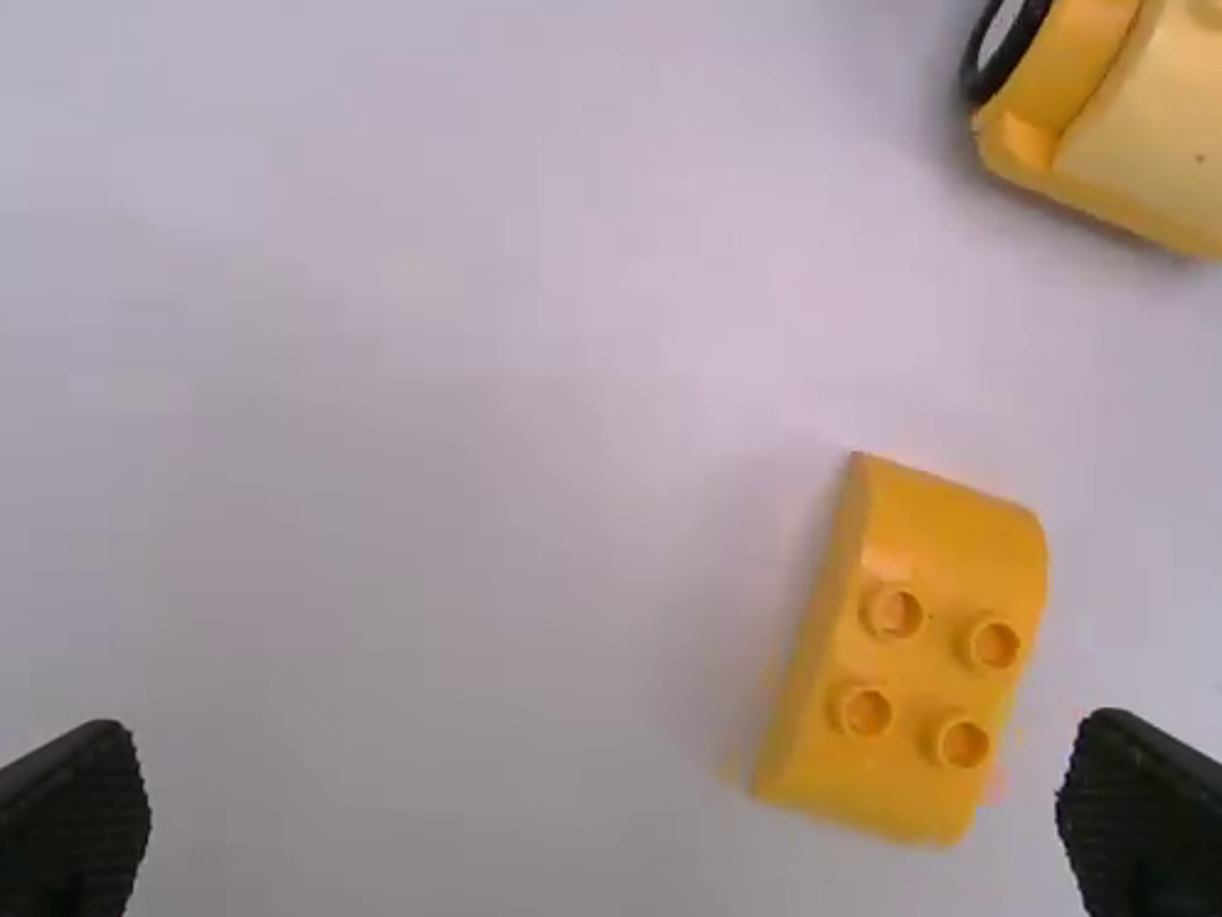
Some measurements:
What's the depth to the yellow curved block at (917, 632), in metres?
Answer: About 0.15 metres.
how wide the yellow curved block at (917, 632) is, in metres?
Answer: About 0.03 metres.
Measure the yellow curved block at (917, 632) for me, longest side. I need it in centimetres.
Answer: About 6 centimetres.
